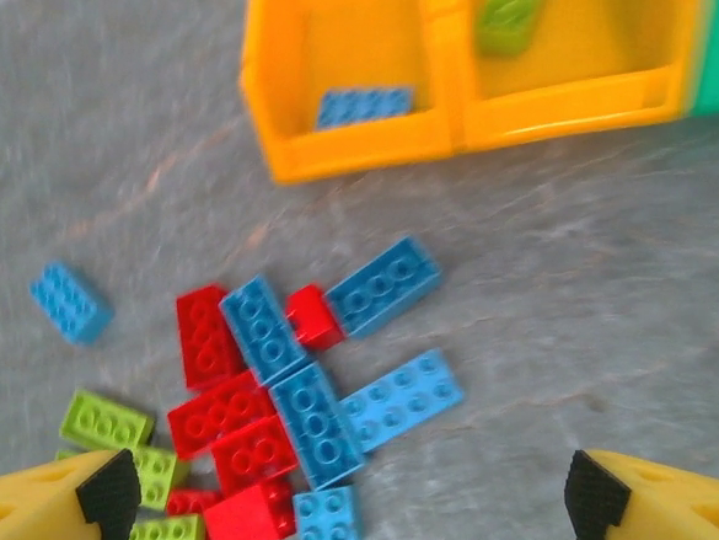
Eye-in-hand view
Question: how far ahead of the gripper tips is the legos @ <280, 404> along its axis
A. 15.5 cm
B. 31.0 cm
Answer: A. 15.5 cm

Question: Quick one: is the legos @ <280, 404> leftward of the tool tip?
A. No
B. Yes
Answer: B. Yes

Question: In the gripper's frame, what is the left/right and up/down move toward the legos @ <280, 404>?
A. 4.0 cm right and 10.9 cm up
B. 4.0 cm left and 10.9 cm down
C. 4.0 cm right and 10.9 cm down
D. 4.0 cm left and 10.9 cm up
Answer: B. 4.0 cm left and 10.9 cm down

